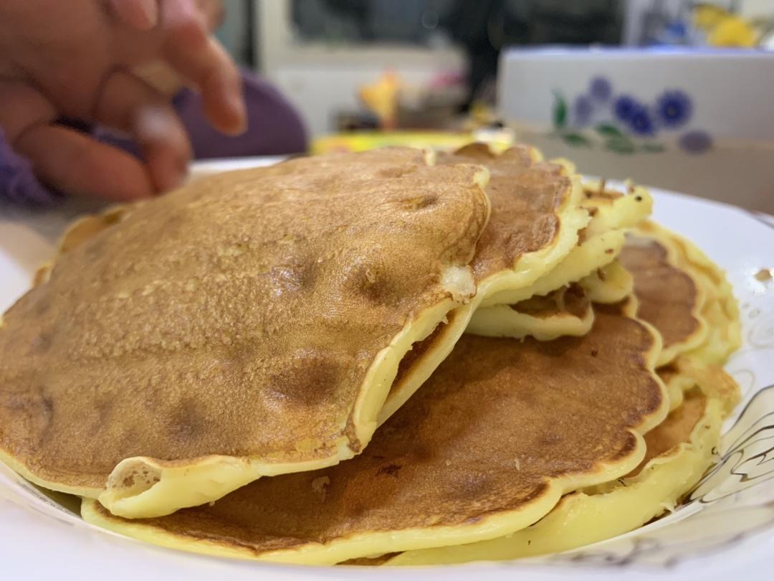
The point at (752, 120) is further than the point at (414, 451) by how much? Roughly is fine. 90 mm
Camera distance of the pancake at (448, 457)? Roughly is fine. 199 mm
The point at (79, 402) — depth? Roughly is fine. 204 mm
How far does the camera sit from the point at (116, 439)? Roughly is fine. 197 mm
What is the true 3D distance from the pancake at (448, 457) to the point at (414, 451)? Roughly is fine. 8 mm
